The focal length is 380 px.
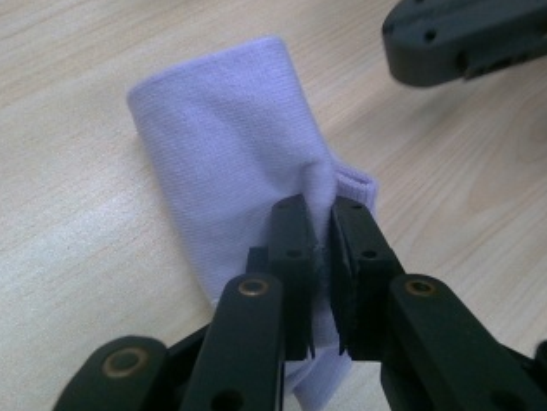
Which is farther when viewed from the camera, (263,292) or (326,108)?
(326,108)

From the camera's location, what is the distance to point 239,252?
88 millimetres

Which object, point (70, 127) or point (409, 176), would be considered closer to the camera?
point (70, 127)

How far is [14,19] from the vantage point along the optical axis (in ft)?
0.382

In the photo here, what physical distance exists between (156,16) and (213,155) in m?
0.079

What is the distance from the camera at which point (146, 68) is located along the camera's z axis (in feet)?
0.411

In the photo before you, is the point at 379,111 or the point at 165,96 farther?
the point at 379,111

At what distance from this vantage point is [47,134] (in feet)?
0.371

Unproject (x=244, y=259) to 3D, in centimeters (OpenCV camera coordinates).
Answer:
(-0.7, 1.3, 8.9)

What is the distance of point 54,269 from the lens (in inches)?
4.23

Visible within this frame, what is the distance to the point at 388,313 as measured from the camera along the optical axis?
2.71 inches

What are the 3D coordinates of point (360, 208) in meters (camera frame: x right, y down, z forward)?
(0.021, 0.001, 0.090)

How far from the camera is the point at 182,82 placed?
2.94 inches

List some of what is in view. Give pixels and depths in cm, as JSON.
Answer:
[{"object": "cloth", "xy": [224, 160], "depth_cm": 8.0}]

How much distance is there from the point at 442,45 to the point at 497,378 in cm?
7.8

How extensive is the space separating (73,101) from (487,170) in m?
0.160

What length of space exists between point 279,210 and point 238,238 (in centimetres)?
1.2

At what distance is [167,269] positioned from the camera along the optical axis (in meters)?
0.116
